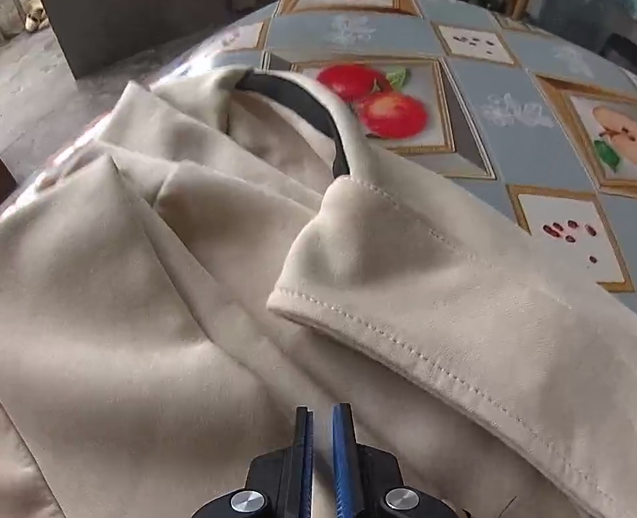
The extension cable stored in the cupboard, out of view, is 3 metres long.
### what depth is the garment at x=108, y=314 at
136 millimetres.

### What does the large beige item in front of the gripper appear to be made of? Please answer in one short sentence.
It appears to be made of soft woven fabric.

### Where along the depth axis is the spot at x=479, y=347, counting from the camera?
120 millimetres.

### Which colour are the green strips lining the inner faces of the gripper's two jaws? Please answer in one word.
Blue

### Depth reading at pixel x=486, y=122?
239 millimetres.

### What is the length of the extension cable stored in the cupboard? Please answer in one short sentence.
The extension cable is 3 metres long.

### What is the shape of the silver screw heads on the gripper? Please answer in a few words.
Round, like flat discs

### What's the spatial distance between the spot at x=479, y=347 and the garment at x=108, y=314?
128 millimetres.

